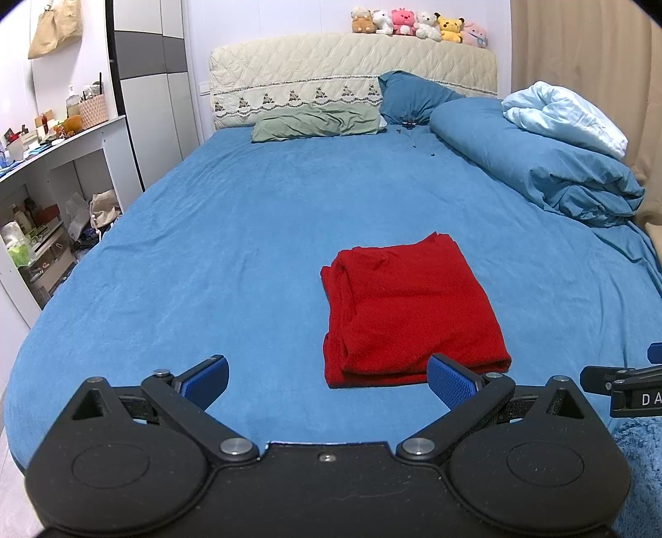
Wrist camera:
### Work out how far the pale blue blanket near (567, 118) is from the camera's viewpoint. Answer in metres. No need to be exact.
I'd estimate 0.56 m.

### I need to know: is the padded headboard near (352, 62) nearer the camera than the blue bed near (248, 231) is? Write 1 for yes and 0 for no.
0

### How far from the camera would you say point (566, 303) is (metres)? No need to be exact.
Maybe 0.39 m.

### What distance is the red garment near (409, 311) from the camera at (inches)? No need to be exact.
15 in from the camera.

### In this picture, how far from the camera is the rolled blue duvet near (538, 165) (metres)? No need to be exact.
Roughly 0.61 m from the viewpoint.

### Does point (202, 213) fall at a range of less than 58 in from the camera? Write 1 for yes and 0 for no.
1

